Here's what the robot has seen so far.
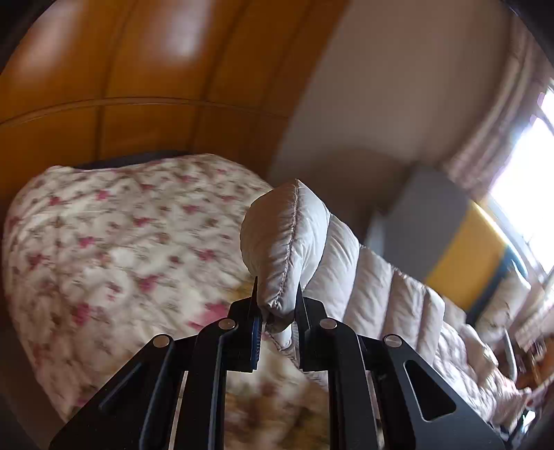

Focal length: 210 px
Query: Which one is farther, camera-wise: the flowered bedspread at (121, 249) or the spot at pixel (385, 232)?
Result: That's the spot at pixel (385, 232).
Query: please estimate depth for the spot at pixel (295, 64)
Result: Looks like 94.0 cm.
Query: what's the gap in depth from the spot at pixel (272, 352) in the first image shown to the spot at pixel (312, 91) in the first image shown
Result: 96.7 cm more distance.
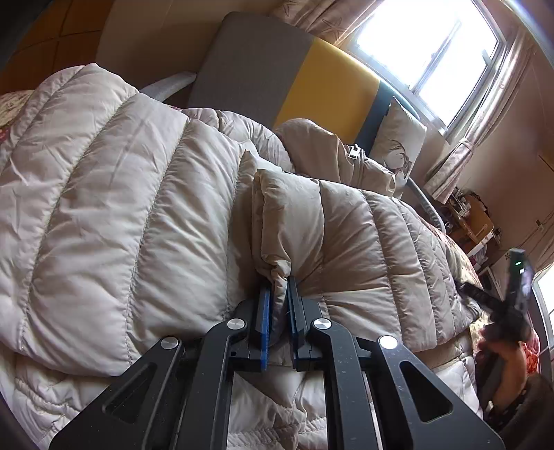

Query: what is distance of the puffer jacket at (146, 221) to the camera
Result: 8.9 cm, roughly.
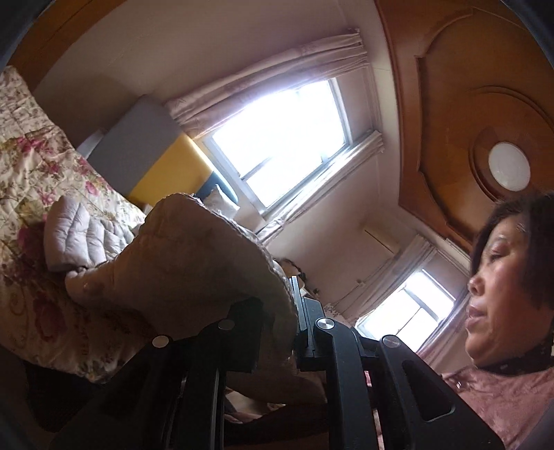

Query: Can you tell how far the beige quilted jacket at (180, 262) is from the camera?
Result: Approximately 8.8 cm.
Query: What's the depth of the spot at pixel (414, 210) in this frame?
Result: Depth: 303.0 cm.
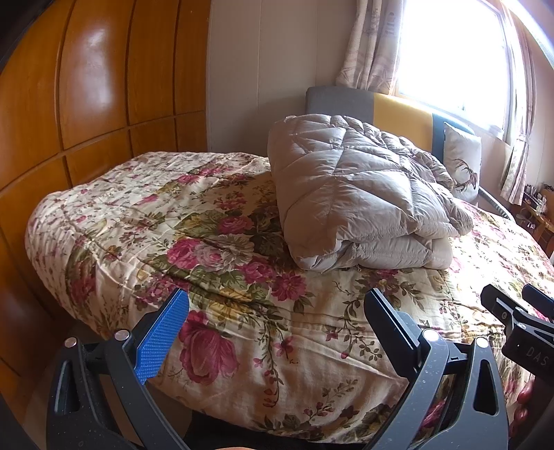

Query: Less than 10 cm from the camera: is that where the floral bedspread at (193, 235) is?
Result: No.
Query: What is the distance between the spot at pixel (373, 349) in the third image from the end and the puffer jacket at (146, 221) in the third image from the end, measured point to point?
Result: Roughly 11.3 cm in a straight line.
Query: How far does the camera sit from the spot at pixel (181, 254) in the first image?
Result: It's 30.2 cm away.
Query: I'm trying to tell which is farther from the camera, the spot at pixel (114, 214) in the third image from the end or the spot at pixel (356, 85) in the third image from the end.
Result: The spot at pixel (356, 85) in the third image from the end, I'd say.
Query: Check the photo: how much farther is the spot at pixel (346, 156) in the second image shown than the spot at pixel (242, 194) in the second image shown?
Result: Around 9.5 cm deeper.
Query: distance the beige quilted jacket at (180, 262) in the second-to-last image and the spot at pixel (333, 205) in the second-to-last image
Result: Estimated: 294.1 cm.
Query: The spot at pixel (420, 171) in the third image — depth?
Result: I'd say 236.6 cm.
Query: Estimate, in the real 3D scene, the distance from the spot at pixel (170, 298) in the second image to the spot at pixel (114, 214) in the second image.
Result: Just about 4.4 cm.
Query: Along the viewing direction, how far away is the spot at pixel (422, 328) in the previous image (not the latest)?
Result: 263.6 cm from the camera.
